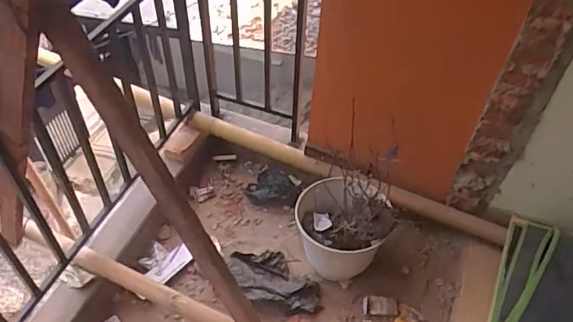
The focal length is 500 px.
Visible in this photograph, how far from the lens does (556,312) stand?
4.157 feet

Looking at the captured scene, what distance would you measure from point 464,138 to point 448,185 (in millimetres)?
217

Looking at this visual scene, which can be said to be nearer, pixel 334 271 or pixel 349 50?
pixel 349 50

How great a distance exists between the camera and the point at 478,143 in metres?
1.40

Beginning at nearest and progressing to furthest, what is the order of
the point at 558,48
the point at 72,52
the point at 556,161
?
1. the point at 72,52
2. the point at 558,48
3. the point at 556,161

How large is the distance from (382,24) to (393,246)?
81.3 centimetres

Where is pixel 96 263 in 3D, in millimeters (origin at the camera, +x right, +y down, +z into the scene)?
(-563, 304, 1445)

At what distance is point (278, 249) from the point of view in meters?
1.69

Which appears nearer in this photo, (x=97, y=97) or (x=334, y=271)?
(x=97, y=97)

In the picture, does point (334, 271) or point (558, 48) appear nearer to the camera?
point (558, 48)

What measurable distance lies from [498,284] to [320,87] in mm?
781

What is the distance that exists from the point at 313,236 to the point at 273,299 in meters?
0.23

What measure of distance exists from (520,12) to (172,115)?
1185 mm

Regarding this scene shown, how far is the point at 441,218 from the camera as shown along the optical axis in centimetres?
161.9

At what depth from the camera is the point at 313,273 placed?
1.63 meters

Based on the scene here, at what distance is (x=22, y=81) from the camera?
86.7 cm

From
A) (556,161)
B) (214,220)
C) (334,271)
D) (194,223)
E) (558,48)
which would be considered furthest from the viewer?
(214,220)

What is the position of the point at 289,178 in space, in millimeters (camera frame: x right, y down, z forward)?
(9, 65, 1817)

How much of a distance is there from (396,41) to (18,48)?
0.76 m

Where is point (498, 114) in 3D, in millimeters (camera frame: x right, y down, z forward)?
(549, -119, 1321)

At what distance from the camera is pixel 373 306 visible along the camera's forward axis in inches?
60.35

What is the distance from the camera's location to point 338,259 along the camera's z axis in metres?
1.60

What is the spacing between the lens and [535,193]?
144.7 centimetres
